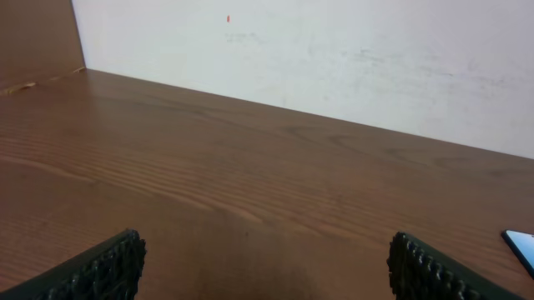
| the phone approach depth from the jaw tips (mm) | 191 |
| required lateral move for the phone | right |
